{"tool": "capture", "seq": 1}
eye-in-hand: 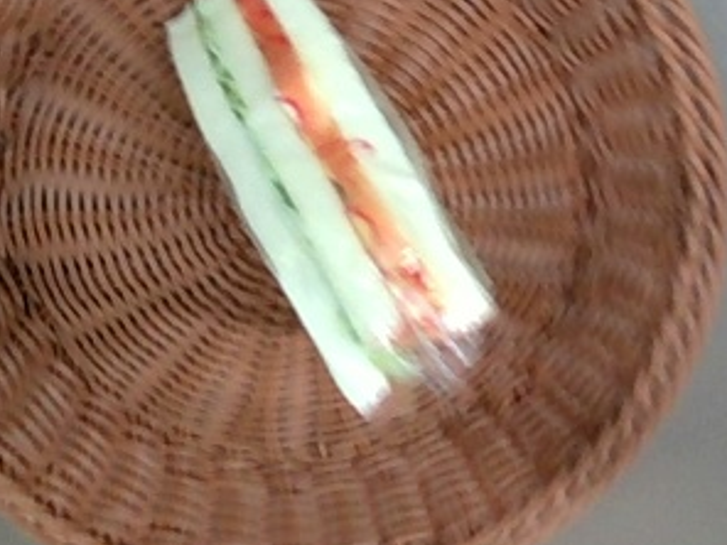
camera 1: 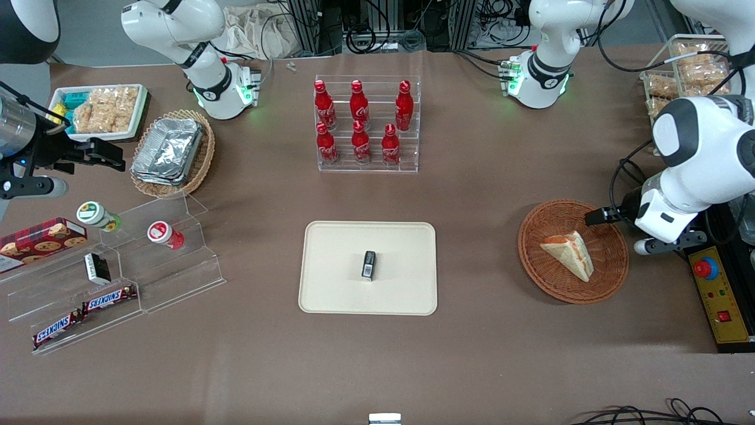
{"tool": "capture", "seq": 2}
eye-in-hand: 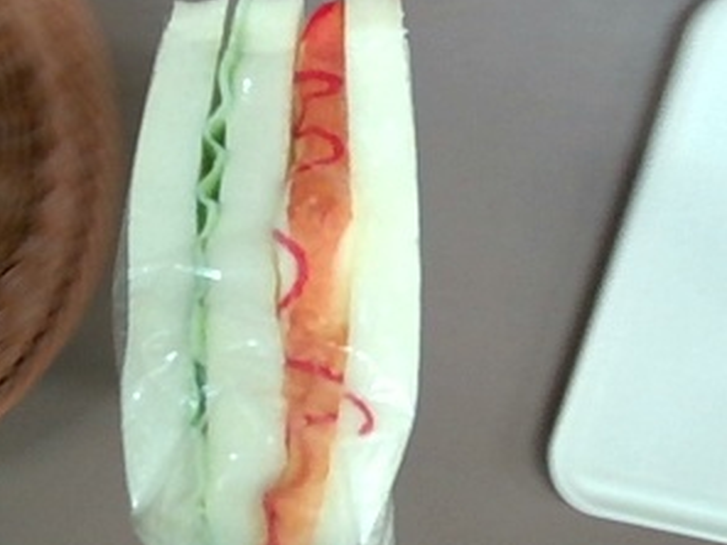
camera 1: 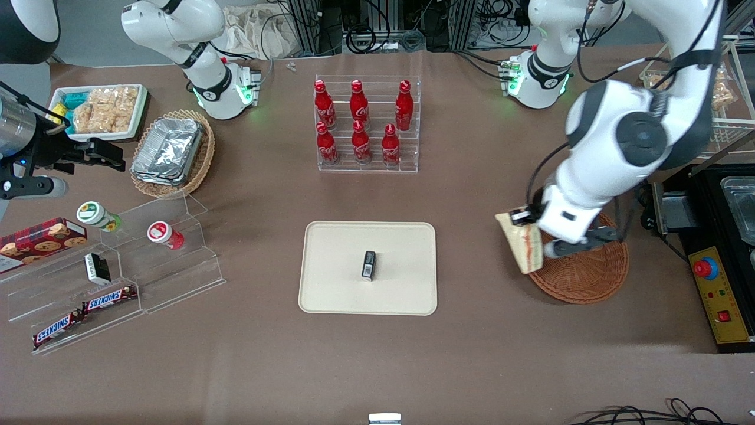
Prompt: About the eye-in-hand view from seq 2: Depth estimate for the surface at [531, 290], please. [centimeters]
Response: ~45.2cm

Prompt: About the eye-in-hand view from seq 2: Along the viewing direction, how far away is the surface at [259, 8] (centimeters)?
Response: ~15.7cm

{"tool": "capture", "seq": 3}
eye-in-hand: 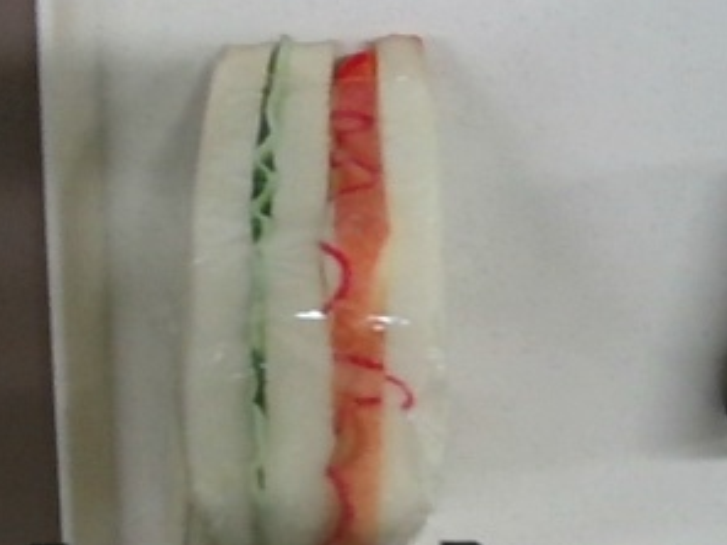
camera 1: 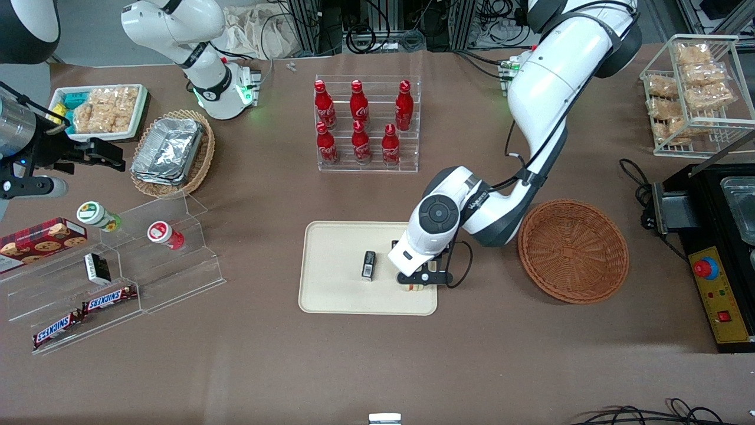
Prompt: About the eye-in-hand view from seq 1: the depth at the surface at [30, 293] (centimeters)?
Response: ~36.4cm

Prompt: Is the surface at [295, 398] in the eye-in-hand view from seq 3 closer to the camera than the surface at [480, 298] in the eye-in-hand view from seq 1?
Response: yes

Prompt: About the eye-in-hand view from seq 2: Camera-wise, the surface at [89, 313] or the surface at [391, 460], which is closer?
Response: the surface at [391, 460]

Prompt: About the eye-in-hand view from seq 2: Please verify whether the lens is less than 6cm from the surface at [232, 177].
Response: no

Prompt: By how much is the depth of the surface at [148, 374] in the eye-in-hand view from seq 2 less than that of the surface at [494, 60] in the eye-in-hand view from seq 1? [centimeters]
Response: 20.4cm

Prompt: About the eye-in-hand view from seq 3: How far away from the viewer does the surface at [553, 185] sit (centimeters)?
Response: ~23.3cm

